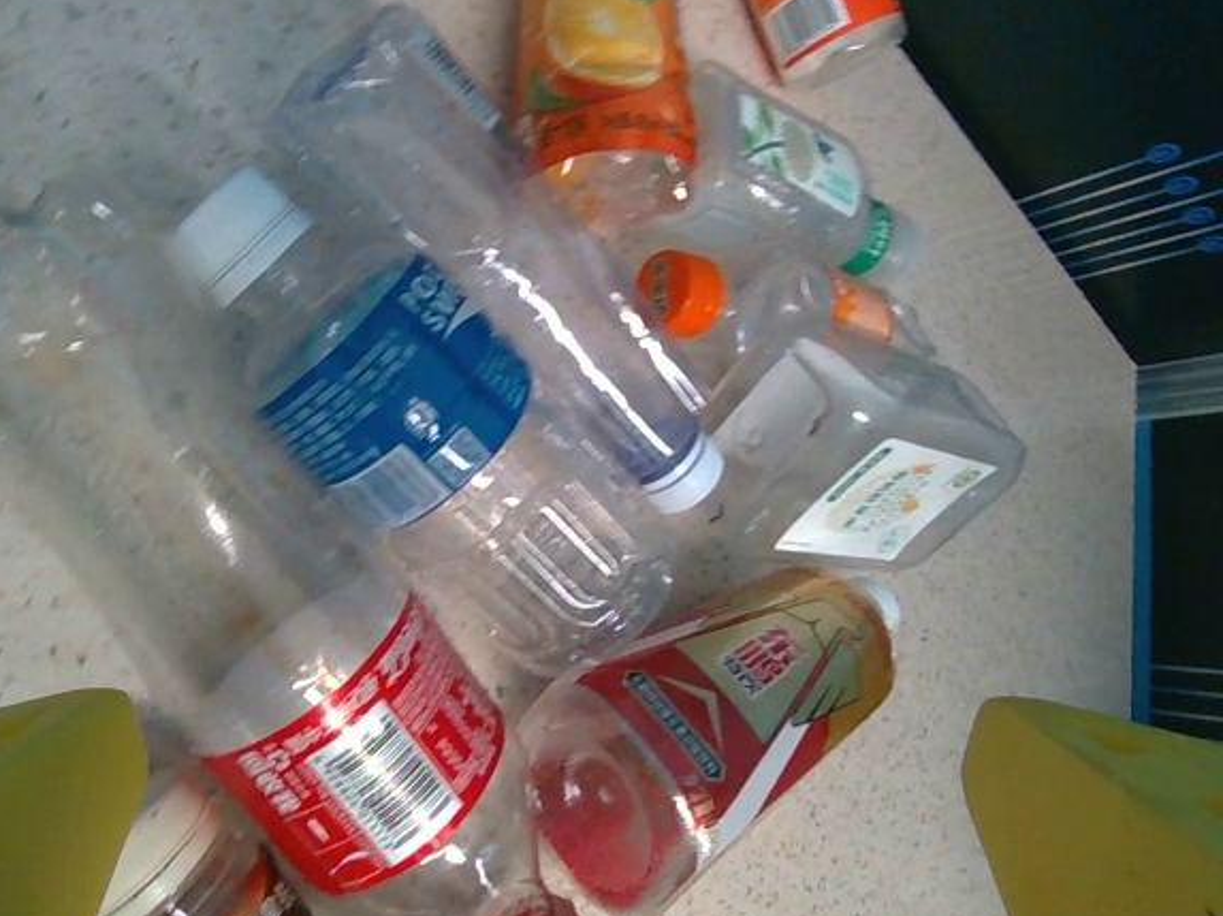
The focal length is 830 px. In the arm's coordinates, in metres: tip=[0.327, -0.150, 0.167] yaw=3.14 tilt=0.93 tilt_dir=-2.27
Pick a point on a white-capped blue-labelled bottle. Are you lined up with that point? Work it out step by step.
White-capped blue-labelled bottle: pixel (380, 374)
Where the gripper would land if lowered vertically: (156, 654)
Gap right in the picture ≈ 0.029 m
Gap up in the picture ≈ 0.065 m
Picture right, in the arm's axes = (cos(yaw), sin(yaw)) = (cos(3.14), sin(3.14)) = (-1.000, 0.002)
Picture up, in the arm's axes = (-sin(yaw), cos(yaw)) = (-0.002, -1.000)
Move = gap right × picture right + gap up × picture up = 0.029 × (-1.000, 0.002) + 0.065 × (-0.002, -1.000) = (-0.029, -0.065) m
New position = tip + move = (0.327, -0.150) + (-0.029, -0.065) = (0.298, -0.215) m
Distance to move = √((-0.029)² + (-0.065)²) = 0.071 m
Lined up (within 0.02 m)? 0.071 ≥ 0.02, so no
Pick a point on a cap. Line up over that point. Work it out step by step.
Cap: pixel (248, 220)
Where the gripper would land if lowered vertically: (156, 654)
Gap right in the picture ≈ 0.000 m
Gap up in the picture ≈ 0.100 m
Picture right, in the arm's axes = (cos(yaw), sin(yaw)) = (cos(3.14), sin(3.14)) = (-1.000, 0.002)
Picture up, in the arm's axes = (-sin(yaw), cos(yaw)) = (-0.002, -1.000)
Move = gap right × picture right + gap up × picture up = 0.000 × (-1.000, 0.002) + 0.100 × (-0.002, -1.000) = (0.000, -0.100) m
New position = tip + move = (0.327, -0.150) + (0.000, -0.100) = (0.327, -0.250) m
Distance to move = √(0.000² + (-0.100)²) = 0.100 m
Lined up before moving (within 0.02 m)? 0.100 ≥ 0.02, so no
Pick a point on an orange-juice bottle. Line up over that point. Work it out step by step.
Orange-juice bottle: pixel (605, 107)
Where the gripper would land if lowered vertically: (156, 654)
Gap right in the picture ≈ 0.104 m
Gap up in the picture ≈ 0.166 m
Picture right, in the arm's axes = (cos(yaw), sin(yaw)) = (cos(3.14), sin(3.14)) = (-1.000, 0.002)
Picture up, in the arm's axes = (-sin(yaw), cos(yaw)) = (-0.002, -1.000)
Move = gap right × picture right + gap up × picture up = 0.104 × (-1.000, 0.002) + 0.166 × (-0.002, -1.000) = (-0.104, -0.166) m
New position = tip + move = (0.327, -0.150) + (-0.104, -0.166) = (0.223, -0.316) m
Distance to move = √((-0.104)² + (-0.166)²) = 0.196 m
Lined up before moving (within 0.02 m)? 0.196 ≥ 0.02, so no
